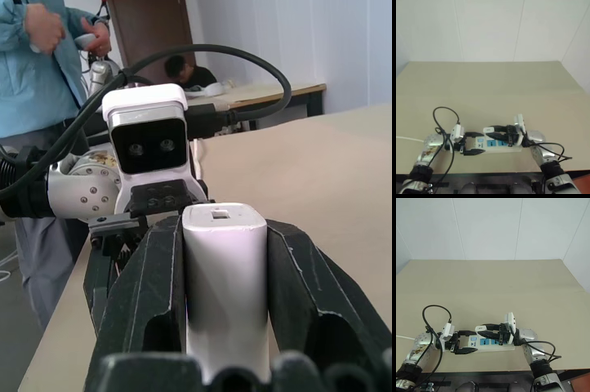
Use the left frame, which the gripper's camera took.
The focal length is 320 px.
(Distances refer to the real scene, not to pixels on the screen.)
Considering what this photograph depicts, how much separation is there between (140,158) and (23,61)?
0.811m

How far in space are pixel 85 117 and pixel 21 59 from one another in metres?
0.785

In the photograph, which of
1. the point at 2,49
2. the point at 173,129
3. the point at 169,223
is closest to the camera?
the point at 169,223

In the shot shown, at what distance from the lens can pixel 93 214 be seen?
0.276 meters

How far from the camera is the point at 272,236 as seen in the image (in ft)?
0.270

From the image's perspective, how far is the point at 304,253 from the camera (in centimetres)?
7.1

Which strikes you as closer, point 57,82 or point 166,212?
point 166,212

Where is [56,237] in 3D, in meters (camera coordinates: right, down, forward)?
(-0.366, 0.108, 0.837)

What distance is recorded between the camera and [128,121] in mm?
165

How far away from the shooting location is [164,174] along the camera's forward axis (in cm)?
19.3

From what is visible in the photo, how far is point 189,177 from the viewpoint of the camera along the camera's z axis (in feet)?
0.644

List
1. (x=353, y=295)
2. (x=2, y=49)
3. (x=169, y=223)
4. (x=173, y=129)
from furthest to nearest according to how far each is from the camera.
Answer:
(x=2, y=49) > (x=173, y=129) > (x=169, y=223) > (x=353, y=295)

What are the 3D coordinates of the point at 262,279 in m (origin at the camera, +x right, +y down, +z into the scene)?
(0.017, 0.022, 0.084)

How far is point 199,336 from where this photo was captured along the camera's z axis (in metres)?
0.087

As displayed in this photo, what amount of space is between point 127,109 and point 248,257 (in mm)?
114

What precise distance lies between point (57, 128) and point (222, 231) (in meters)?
0.929

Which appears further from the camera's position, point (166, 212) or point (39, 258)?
point (39, 258)

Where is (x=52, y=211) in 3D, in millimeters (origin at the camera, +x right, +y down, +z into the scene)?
(-123, 13, 274)

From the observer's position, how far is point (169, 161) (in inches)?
7.42

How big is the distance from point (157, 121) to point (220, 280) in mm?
107

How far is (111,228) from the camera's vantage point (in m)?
0.169

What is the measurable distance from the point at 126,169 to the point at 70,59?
861mm

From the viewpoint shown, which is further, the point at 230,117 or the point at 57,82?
the point at 57,82
